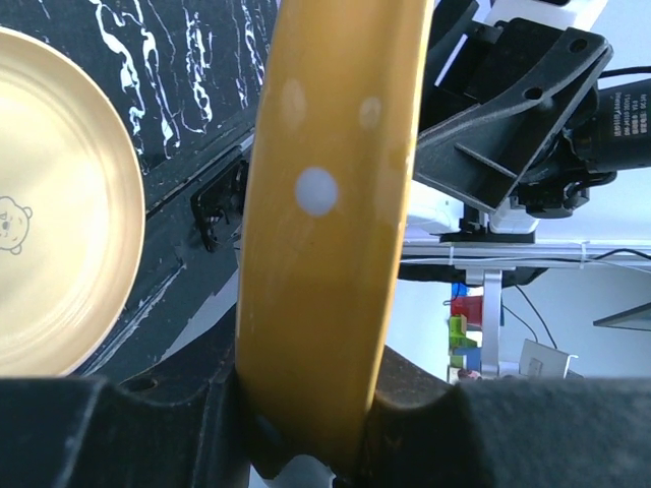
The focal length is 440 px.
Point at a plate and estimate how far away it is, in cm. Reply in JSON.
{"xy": [331, 173], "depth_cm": 6.0}
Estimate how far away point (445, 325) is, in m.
3.678
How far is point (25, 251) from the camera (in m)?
0.267
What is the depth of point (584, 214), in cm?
70.0
